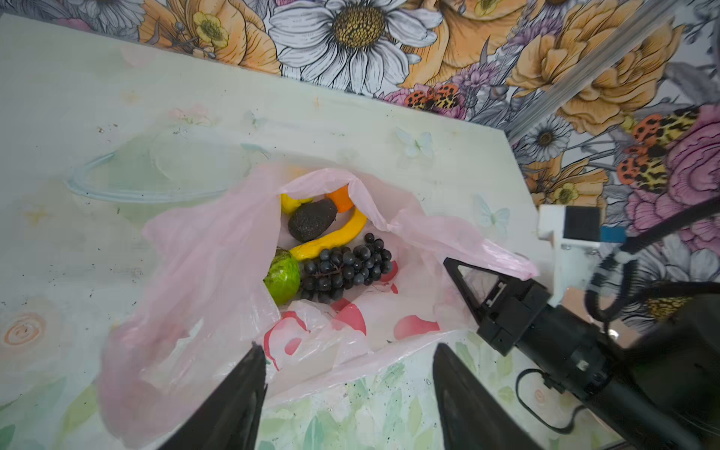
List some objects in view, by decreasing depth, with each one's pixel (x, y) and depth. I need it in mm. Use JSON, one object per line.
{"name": "yellow banana", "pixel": [339, 238], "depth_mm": 403}
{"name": "dark avocado", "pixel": [310, 220], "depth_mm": 392}

